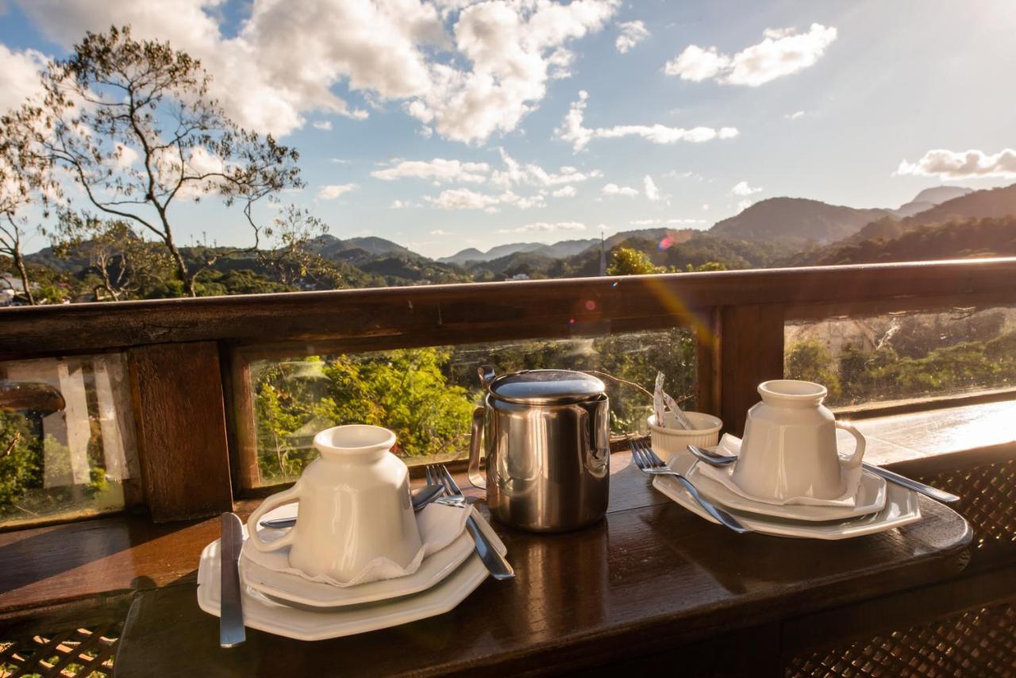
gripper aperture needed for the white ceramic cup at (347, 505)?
Just about 8.1 centimetres.

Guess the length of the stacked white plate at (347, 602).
16.8 centimetres, roughly.

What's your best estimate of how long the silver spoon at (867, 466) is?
It comes to about 21.6 centimetres.

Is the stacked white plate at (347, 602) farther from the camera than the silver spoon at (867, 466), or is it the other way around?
Looks like the silver spoon.

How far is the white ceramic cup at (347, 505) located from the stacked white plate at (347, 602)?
I get 5.3 centimetres.

